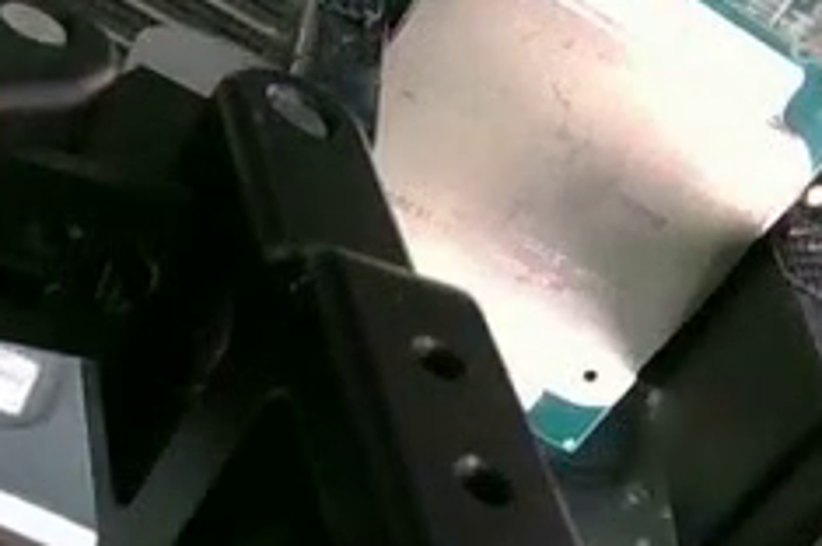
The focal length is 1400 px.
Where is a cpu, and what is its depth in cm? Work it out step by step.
Location: (582, 148)
Endpoints: (414, 4), (719, 277)
Apparent span = √((719 − 414)² + (277 − 4)²) = 409 px
True span ≈ 4.6 cm
Depth = focal length × true span ÷ apparent span = 1400 × 4.6 ÷ 409 = 15.7 cm
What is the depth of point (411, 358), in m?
0.09
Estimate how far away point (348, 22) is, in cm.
13.8
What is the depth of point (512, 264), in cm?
15.5
